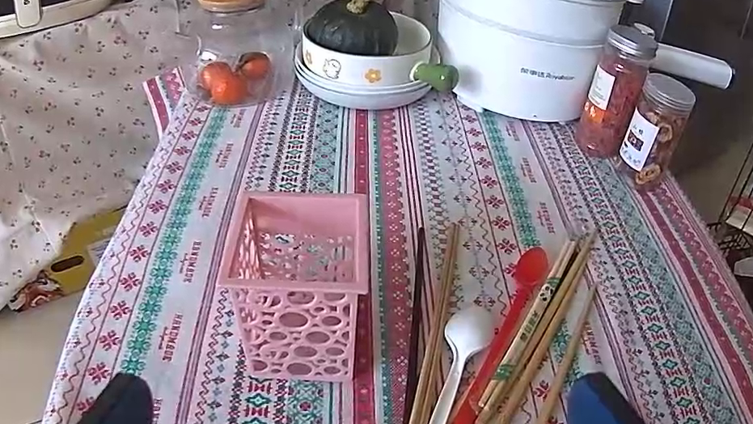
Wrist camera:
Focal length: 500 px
If the image were flipped horizontally, which would be further left, the red spoon located at x=502, y=336 or the squash?
The red spoon

After a pan to centre the red spoon located at x=502, y=336 that goes twice as far as needed, on which side of centre does the red spoon located at x=502, y=336 end up, left or right?
Left

Suppose the squash were placed in the white spoon located at x=454, y=368's spot. Would it appear larger in the camera image than it does now?
Yes

If the red spoon located at x=502, y=336 were perfectly sharp in this shot, would any blur on the squash come from it being in front of the focus or behind the focus?
Behind the focus

